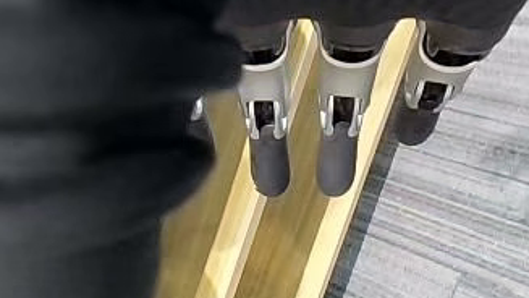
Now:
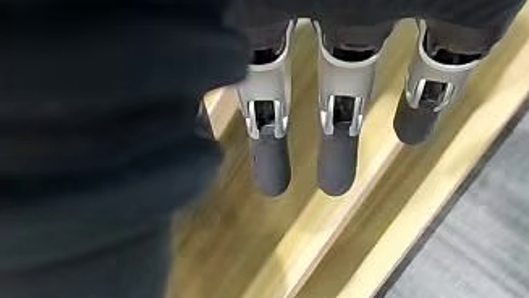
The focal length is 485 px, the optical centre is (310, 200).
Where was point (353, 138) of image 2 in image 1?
on the gripper
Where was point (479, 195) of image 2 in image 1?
[393, 188]
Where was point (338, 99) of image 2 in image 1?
on the gripper
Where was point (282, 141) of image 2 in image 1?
on the gripper
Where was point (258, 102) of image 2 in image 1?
on the gripper
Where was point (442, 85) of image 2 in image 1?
on the gripper
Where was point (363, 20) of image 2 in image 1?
on the gripper
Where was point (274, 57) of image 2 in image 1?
on the gripper
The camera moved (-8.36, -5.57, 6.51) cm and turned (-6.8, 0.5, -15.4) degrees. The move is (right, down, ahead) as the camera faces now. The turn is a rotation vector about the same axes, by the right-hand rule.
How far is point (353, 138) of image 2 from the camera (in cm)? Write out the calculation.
In image 1: it moves with the camera, so can't triangulate
Depth by eye ~ 16.5 cm
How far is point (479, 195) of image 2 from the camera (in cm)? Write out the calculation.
In image 1: (393, 188)
Lens distortion: small
With the camera's turn undone = (393, 188) rotated by (6.8, -0.5, 15.4) degrees = (397, 153)
Shift in x = 397 - 479 = -82 px
Pixels from centre = 397 - 310 = 87 px
Depth = (focal length * move right - pixels from centre * move ahead) / shift = (485 * (-8.36) - 87 * 6.51) / (-82) = (-4054.6 - 566.37) / (-82) = -4620.97 / (-82) = 56.4 cm
